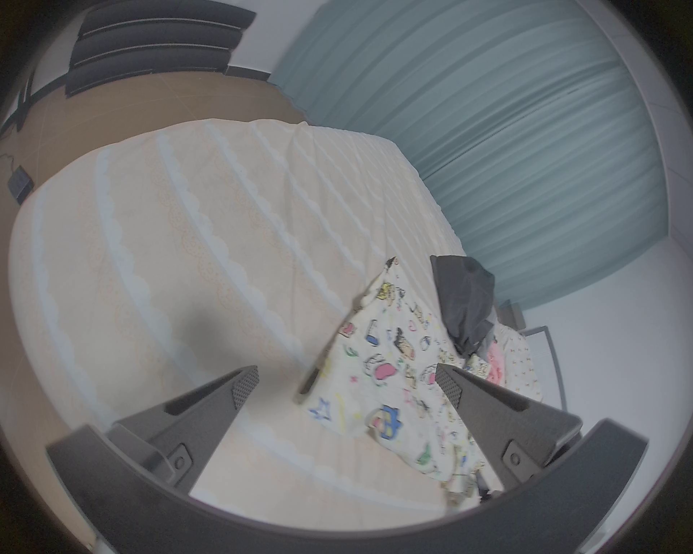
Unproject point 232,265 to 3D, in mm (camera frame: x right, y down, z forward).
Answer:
(-105, -11, 156)

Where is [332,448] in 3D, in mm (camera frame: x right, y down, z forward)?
(-14, 170, 145)

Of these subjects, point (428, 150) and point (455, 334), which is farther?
point (428, 150)

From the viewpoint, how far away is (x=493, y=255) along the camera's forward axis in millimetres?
1386

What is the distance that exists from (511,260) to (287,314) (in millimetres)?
1917

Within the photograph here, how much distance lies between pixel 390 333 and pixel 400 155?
1.08 meters

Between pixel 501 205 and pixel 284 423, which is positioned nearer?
pixel 284 423

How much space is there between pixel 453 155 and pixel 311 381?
1.58 m

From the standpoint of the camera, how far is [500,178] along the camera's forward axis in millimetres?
1028

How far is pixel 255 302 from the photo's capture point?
160mm

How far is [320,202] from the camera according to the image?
0.915 ft

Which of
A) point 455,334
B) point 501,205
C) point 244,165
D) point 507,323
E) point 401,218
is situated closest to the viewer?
point 244,165

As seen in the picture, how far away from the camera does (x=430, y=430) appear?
0.785ft

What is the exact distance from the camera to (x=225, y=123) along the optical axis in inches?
8.00

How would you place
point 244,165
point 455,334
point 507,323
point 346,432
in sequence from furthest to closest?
point 507,323
point 455,334
point 244,165
point 346,432

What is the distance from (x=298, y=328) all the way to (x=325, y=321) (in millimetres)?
36

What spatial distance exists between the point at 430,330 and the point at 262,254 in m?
0.34

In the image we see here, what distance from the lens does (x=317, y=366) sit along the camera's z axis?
0.18 meters

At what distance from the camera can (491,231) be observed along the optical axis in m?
1.28

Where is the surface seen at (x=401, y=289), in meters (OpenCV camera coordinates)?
(0.101, 0.023, 0.338)

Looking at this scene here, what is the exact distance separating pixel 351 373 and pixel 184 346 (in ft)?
0.52

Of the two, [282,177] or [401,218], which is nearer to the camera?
[282,177]

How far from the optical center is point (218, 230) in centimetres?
15.5
